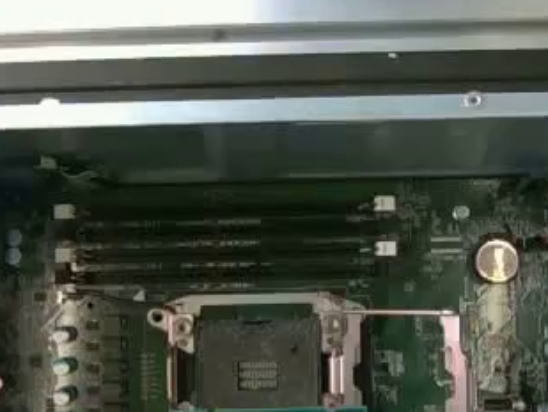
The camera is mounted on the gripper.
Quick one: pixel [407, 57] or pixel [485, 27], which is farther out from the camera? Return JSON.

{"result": "pixel [485, 27]"}

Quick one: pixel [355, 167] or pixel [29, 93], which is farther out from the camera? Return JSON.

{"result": "pixel [355, 167]"}

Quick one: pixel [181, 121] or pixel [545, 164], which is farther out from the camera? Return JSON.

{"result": "pixel [545, 164]"}

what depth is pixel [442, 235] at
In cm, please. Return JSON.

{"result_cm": 34.1}

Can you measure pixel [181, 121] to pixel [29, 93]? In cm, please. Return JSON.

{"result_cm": 4.3}

